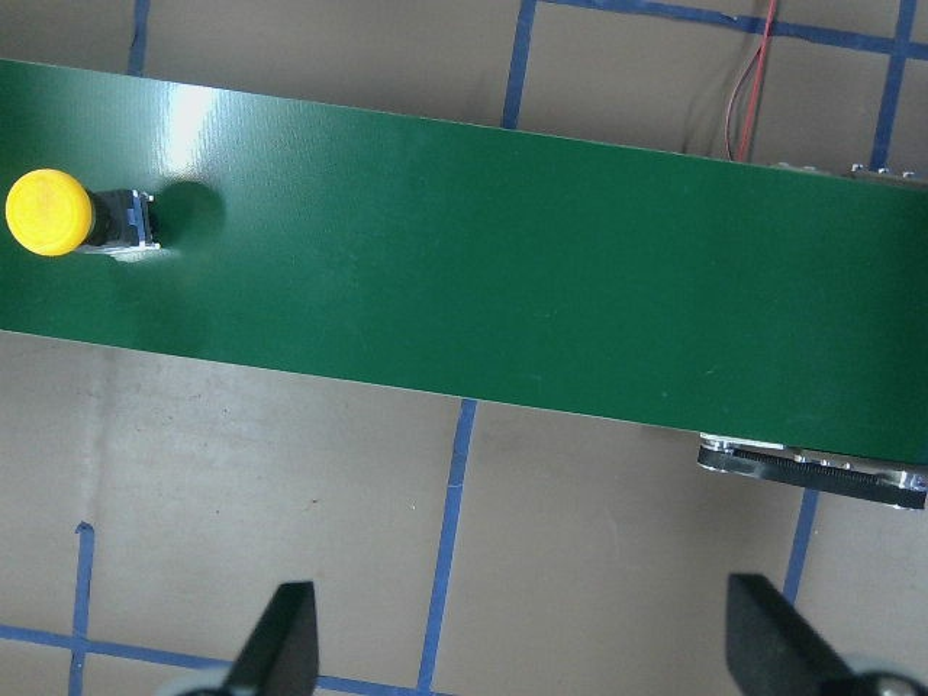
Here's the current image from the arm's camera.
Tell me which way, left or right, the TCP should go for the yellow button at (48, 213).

Left.

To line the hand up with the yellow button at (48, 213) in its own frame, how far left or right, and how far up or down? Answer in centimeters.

Left 20.5 cm, up 10.2 cm.

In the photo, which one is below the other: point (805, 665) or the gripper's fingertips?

Point (805, 665).

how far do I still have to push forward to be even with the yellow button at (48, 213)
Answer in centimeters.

16.0 cm.

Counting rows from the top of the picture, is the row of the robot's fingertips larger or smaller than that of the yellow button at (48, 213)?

Larger.

